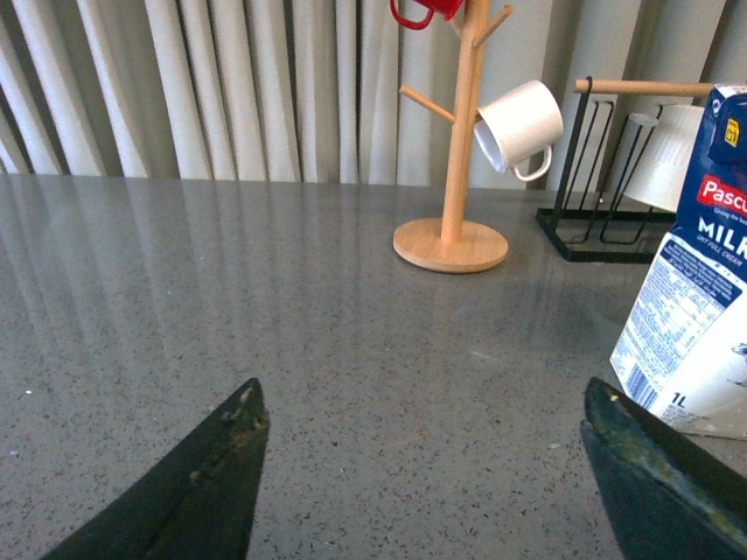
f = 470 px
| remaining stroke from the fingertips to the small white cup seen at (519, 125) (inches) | 14.8 |
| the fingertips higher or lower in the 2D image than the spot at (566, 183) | lower |
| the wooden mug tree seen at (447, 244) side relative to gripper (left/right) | right |
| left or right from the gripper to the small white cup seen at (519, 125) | right |
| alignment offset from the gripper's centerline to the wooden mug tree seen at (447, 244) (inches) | 2.9 to the right; 5.7 down |
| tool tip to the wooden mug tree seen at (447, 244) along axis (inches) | 15.2 |
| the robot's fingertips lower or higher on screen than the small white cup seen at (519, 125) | lower |
